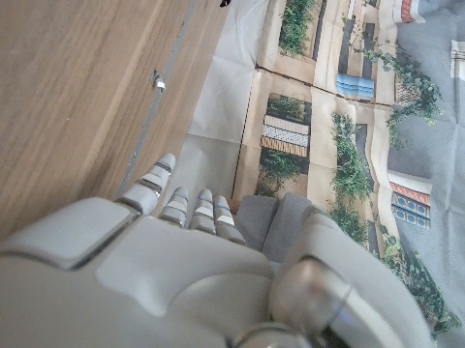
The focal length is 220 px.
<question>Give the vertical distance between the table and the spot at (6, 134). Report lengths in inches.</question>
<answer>0.0 in</answer>
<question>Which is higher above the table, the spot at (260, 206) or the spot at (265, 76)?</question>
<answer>the spot at (260, 206)</answer>
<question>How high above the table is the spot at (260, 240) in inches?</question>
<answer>9.5 in</answer>
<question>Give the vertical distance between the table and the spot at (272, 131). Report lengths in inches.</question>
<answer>8.2 in</answer>
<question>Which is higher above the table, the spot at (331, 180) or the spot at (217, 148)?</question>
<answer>the spot at (331, 180)</answer>
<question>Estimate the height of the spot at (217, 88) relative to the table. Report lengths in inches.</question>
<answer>1.4 in</answer>
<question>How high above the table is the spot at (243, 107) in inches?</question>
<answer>4.7 in</answer>
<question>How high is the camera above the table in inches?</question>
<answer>3.7 in</answer>
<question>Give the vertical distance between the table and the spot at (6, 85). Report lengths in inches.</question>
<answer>0.0 in</answer>
